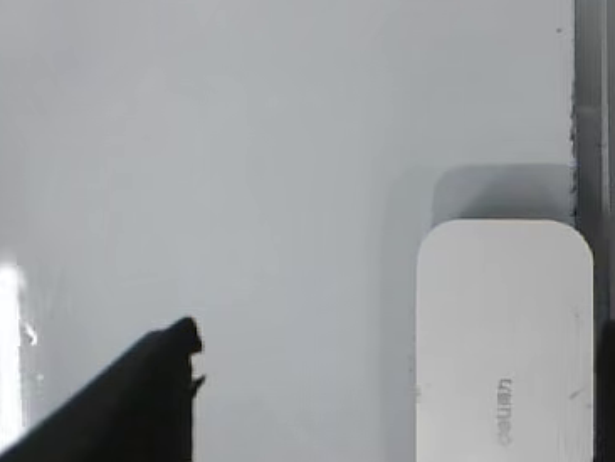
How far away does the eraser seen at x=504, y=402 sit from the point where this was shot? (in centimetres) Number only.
28.3
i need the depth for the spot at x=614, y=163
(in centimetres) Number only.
29.8
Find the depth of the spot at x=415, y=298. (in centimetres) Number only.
31.6
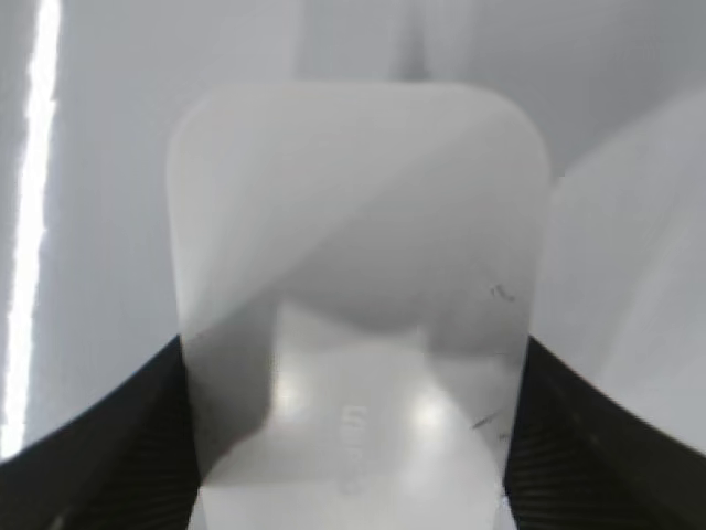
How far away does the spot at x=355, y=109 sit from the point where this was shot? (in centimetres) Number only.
8.4
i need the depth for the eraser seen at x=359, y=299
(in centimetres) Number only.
9.3
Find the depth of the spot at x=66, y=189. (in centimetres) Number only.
16.5
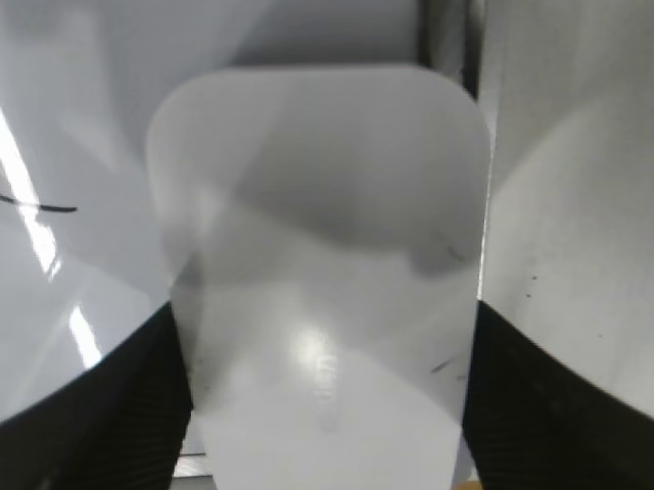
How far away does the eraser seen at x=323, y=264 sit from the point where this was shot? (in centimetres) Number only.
9.5
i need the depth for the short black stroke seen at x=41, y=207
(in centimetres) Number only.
12.3
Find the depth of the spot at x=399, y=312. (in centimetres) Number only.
9.9
